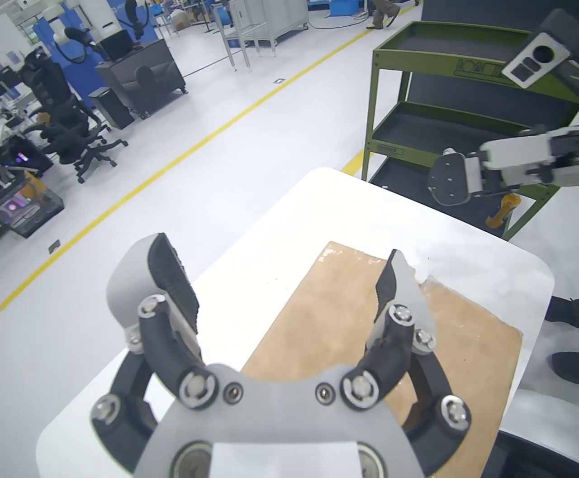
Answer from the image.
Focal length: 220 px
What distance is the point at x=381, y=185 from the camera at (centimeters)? 123.8 cm, roughly.
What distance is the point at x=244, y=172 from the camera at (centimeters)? 175.9 cm, roughly.
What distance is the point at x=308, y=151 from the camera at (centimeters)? 175.0 cm, roughly.
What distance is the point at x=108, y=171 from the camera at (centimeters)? 226.2 cm, roughly.
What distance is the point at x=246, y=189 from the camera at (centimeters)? 164.5 cm, roughly.
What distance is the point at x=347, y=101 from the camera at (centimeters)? 207.1 cm, roughly.
